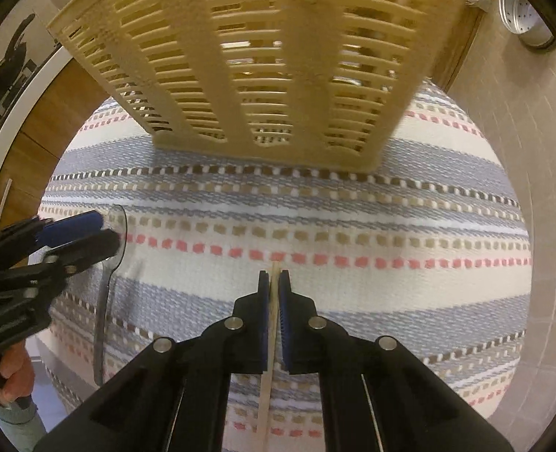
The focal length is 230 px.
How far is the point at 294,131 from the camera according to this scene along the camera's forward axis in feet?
0.384

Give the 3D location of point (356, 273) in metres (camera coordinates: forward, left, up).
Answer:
(0.130, -0.048, -0.028)

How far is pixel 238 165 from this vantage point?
154 millimetres

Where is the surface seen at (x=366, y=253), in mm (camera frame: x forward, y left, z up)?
(132, -54, -17)

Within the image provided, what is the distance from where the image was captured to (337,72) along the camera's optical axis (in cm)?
7.0

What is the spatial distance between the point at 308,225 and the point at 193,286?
0.083 metres

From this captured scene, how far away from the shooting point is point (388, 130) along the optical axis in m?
0.100

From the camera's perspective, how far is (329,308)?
0.415 ft

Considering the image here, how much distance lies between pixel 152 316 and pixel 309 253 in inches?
4.61

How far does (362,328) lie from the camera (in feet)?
0.398

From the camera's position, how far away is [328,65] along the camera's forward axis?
67 millimetres

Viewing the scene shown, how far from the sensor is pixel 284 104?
0.096m

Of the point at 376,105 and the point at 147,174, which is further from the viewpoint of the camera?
the point at 147,174

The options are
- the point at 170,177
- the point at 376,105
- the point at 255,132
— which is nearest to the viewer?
the point at 376,105

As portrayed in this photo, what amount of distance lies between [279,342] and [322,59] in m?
0.144

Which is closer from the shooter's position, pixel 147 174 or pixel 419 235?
pixel 419 235
